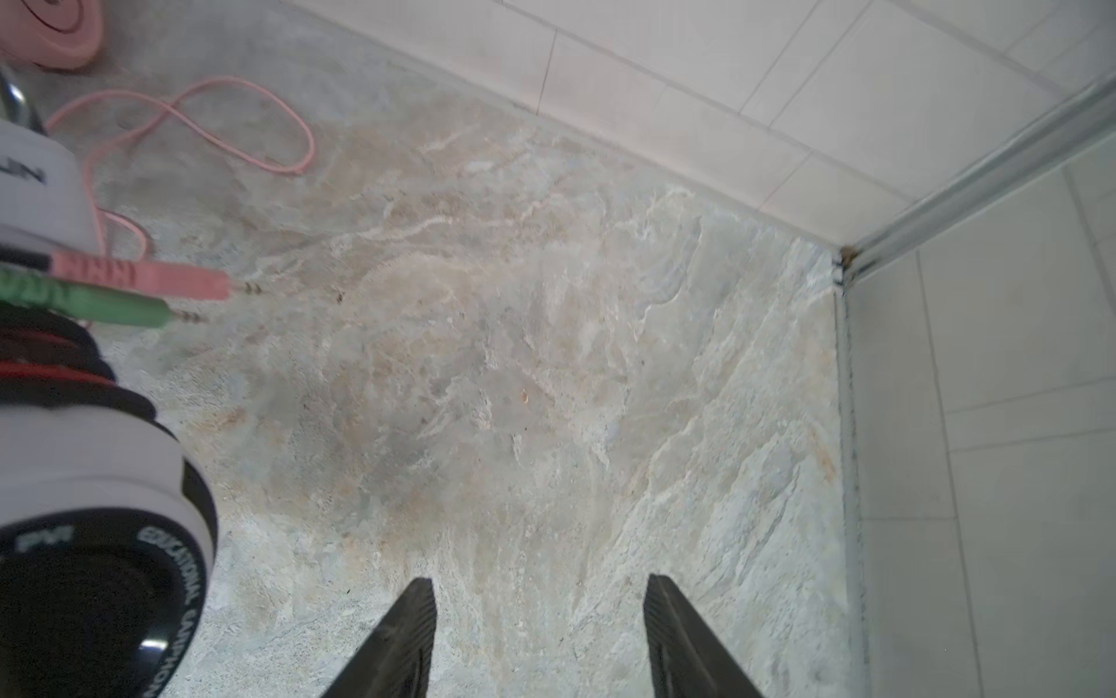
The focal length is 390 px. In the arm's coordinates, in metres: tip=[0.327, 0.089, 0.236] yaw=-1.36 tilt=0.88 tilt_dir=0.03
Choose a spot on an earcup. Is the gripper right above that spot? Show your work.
Earcup: at (79, 472)
Spot straight below the gripper: (470, 565)
Gap right in the image ≈ -0.099 m
Gap up in the image ≈ 0.026 m
Image right, in the arm's axes = (cos(yaw), sin(yaw)) = (cos(-1.36), sin(-1.36)) = (0.209, -0.978)
Image up, in the arm's axes = (-sin(yaw), cos(yaw)) = (0.978, 0.209)
Move = gap right · image right + gap up · image up = -0.099 · (0.209, -0.978) + 0.026 · (0.978, 0.209) = (0.005, 0.102) m
New position = tip + move = (0.327, 0.089) + (0.005, 0.102) = (0.332, 0.191) m
Distance to move = √(0.005² + 0.102²) = 0.102 m
Lined up (within 0.02 m)? 0.102 ≥ 0.02, so no
